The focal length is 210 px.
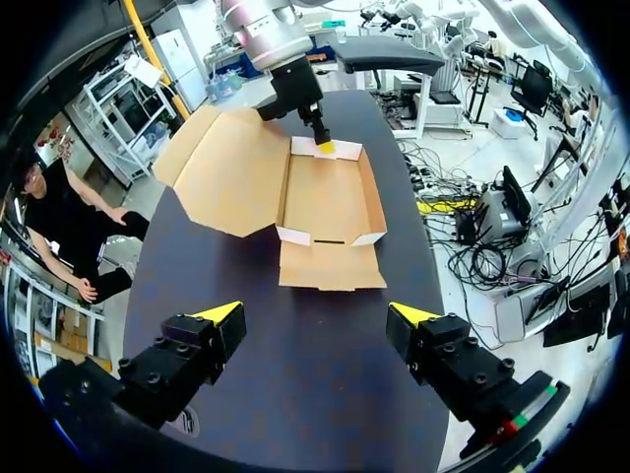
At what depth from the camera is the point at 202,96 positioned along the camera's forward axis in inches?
123.30

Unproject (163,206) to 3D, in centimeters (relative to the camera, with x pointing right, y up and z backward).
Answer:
(-44.8, 7.2, -48.7)

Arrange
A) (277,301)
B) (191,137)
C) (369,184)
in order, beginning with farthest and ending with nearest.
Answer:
(369,184)
(277,301)
(191,137)

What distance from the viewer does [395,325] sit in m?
0.098

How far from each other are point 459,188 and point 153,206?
2.903 m

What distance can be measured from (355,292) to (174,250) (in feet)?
1.308

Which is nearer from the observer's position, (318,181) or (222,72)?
(318,181)

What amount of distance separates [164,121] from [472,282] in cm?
420.9

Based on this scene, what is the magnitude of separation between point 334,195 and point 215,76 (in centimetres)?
451.6

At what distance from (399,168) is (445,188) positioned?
1072 mm

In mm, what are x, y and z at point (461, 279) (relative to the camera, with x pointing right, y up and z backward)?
(718, -241, -835)

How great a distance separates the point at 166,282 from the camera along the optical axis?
357mm

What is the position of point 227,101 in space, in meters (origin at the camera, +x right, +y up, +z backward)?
(-1.536, 2.243, -2.844)

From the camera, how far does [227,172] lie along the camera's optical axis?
24.4 centimetres

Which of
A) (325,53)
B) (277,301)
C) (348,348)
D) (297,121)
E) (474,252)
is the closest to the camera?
(348,348)

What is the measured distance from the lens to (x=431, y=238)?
992 millimetres

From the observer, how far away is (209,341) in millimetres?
70

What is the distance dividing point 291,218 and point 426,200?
44.47 inches

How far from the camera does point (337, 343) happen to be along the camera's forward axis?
0.258 meters

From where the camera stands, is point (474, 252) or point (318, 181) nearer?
point (318, 181)

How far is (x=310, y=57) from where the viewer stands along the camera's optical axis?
297.8cm

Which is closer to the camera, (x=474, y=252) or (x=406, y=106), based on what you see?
(x=474, y=252)

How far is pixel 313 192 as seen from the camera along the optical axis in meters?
0.343
